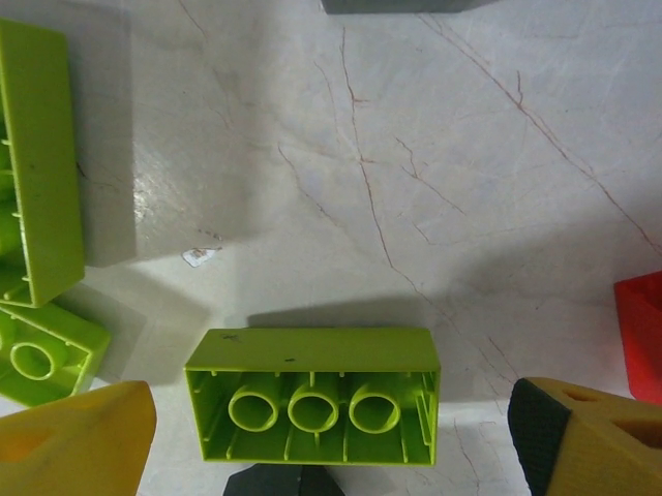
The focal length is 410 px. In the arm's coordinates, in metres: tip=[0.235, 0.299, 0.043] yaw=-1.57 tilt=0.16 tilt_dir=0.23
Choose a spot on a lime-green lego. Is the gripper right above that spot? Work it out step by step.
Lime-green lego: at (321, 397)
Going straight down, the gripper lands at: (334, 373)
Error right in the picture ~ -0.003 m
Error up in the picture ~ -0.006 m
Picture right, in the arm's axes = (cos(yaw), sin(yaw)) = (cos(-1.57), sin(-1.57)) = (0.001, -1.000)
Picture up, in the arm's axes = (-sin(yaw), cos(yaw)) = (1.000, 0.001)
Move = error right * picture right + error up * picture up = -0.003 * (0.001, -1.000) + (-0.006) * (1.000, 0.001) = (-0.006, 0.003) m
New position = tip + move = (0.235, 0.299) + (-0.006, 0.003) = (0.229, 0.302) m
Length of the move = sqrt((-0.006)**2 + 0.003**2) = 0.007 m
Lined up (within 0.02 m)? 0.007 < 0.02, so yes
